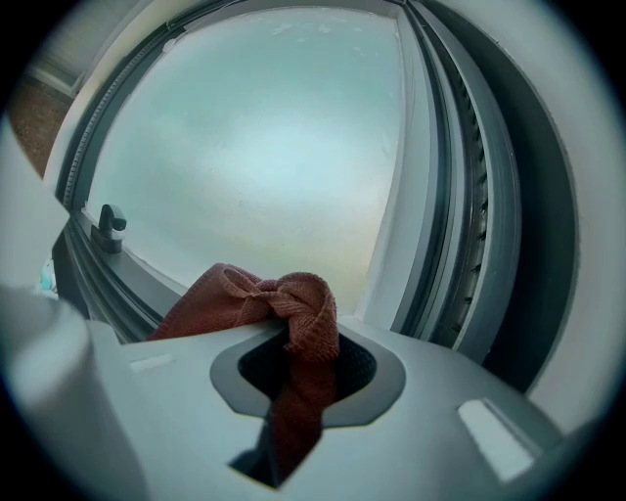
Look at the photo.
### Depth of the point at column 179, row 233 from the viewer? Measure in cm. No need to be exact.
13 cm

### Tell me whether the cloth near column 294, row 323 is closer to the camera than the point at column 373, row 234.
yes

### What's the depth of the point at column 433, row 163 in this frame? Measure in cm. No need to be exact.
7 cm

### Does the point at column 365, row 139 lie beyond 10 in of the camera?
no

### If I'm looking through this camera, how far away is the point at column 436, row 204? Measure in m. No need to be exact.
0.07 m

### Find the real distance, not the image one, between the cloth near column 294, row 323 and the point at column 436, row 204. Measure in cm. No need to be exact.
10 cm

